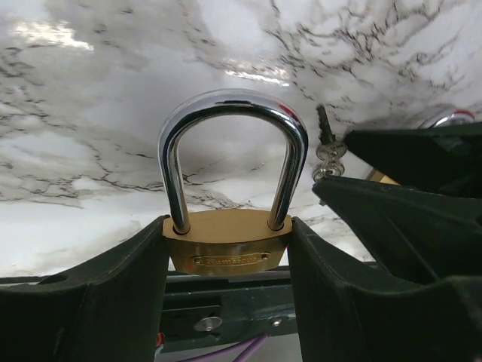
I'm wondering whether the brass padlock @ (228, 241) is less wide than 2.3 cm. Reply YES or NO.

NO

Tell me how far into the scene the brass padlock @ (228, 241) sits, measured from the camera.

Its depth is about 12.4 cm.

